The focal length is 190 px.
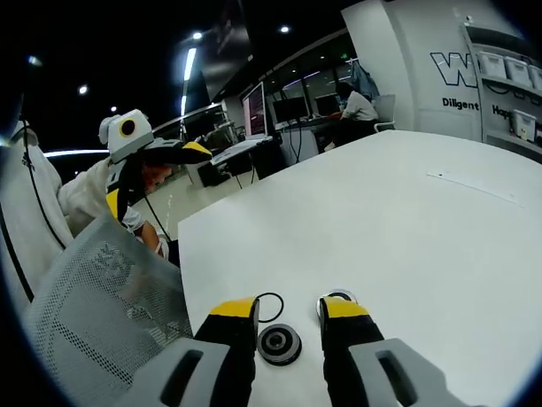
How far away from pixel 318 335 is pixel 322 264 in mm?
102

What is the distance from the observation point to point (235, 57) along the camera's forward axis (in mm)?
534

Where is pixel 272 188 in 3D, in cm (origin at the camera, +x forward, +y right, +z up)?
(54.2, 0.4, 4.4)

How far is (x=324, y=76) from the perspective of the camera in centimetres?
318.2

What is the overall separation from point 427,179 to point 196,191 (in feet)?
12.977

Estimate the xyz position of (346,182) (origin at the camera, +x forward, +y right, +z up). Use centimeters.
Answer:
(43.4, 18.6, 5.4)

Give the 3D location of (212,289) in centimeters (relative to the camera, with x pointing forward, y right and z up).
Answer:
(25.2, -9.1, -12.8)

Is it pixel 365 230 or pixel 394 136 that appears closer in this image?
pixel 365 230

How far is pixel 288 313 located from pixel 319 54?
434.9 cm

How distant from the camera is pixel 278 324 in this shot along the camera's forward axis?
158 mm

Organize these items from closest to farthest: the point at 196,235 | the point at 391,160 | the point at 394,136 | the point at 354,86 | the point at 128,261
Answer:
the point at 128,261, the point at 196,235, the point at 391,160, the point at 394,136, the point at 354,86

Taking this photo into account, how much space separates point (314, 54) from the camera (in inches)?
117.65

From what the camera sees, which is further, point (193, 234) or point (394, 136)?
point (394, 136)

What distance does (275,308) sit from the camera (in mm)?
196

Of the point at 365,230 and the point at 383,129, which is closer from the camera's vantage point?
the point at 365,230

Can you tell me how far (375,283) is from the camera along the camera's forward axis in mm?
177

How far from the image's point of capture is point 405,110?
1.645 meters

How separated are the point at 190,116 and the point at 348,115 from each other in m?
4.415

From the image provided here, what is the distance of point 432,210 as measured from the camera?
0.236 m

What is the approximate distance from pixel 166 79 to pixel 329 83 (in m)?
3.447

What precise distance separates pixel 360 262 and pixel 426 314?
11.3cm

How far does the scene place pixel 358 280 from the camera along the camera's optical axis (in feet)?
0.626

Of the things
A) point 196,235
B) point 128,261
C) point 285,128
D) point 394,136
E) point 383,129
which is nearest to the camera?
point 128,261
